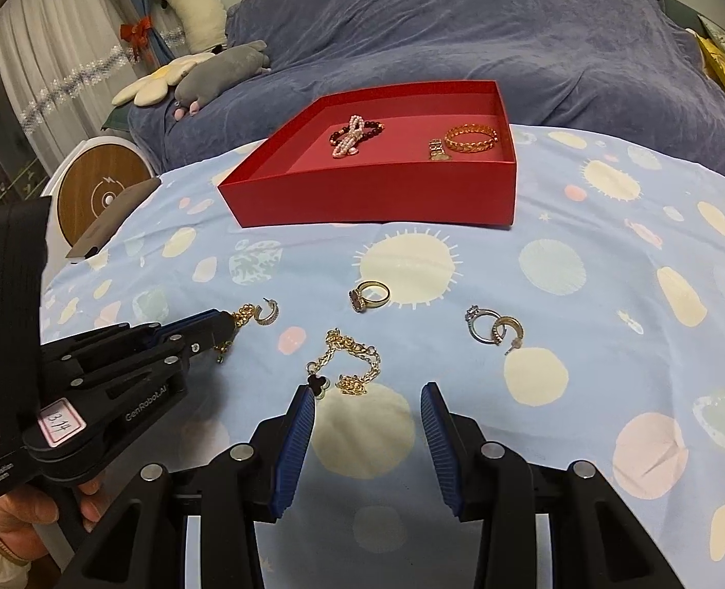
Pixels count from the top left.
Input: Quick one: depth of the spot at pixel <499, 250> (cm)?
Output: Roughly 19.2cm.
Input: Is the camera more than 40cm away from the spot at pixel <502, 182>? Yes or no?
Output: No.
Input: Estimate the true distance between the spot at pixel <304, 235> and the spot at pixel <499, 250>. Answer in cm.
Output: Roughly 14.6cm.
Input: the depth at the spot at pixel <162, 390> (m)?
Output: Roughly 0.112m.
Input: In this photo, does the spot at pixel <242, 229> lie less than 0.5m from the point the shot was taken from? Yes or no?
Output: Yes.
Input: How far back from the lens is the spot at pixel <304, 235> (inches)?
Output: Roughly 9.6in.
